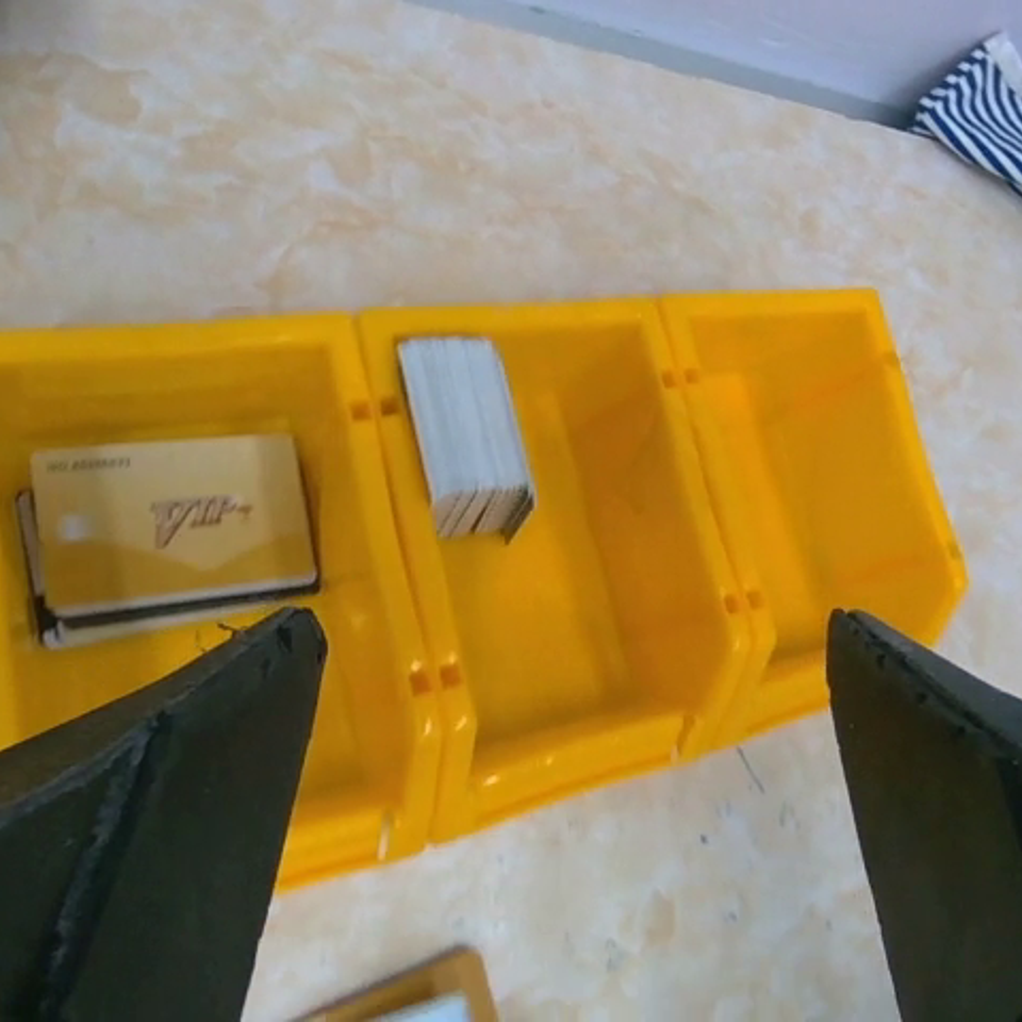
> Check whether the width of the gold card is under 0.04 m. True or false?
false
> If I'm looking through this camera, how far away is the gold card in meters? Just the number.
0.315
